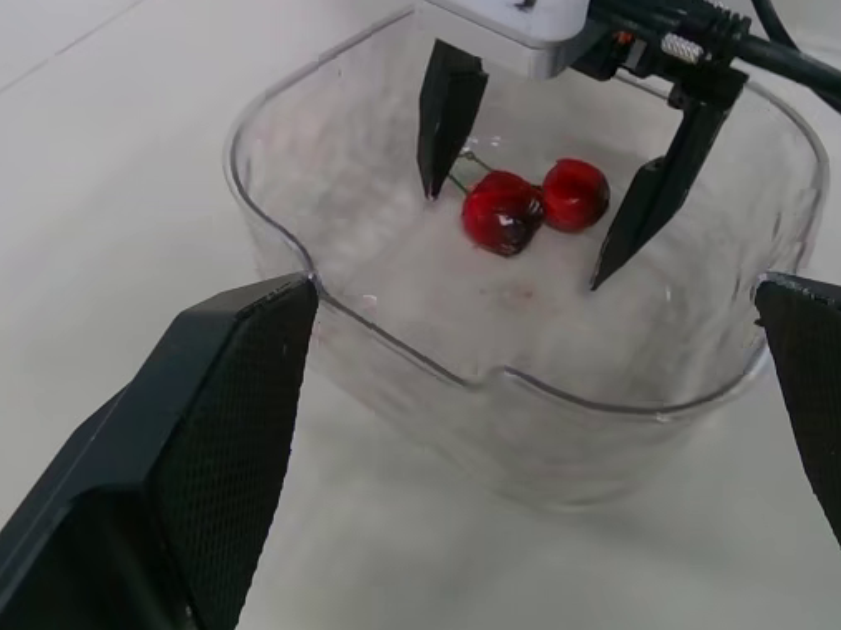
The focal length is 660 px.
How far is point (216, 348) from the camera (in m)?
0.069
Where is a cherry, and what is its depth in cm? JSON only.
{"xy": [574, 188], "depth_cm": 25.9}
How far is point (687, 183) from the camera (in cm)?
21.1
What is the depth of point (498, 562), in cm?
18.4
